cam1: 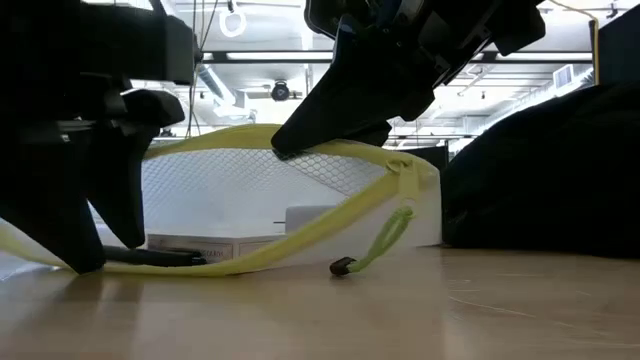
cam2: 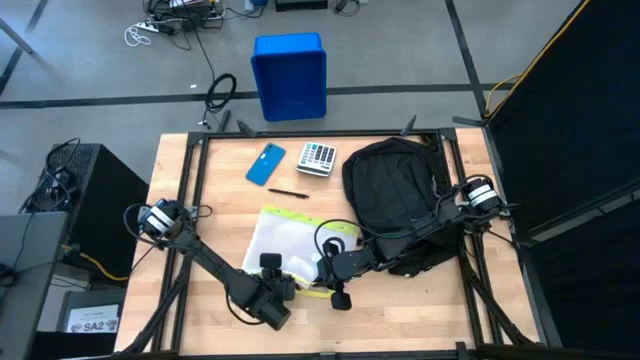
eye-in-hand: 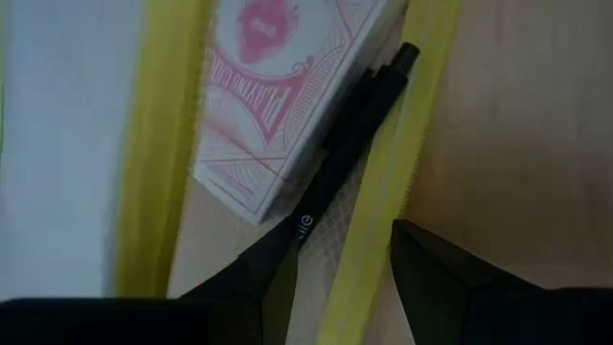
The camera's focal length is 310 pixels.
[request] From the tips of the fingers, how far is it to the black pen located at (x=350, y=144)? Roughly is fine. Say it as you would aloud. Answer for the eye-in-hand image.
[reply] three centimetres
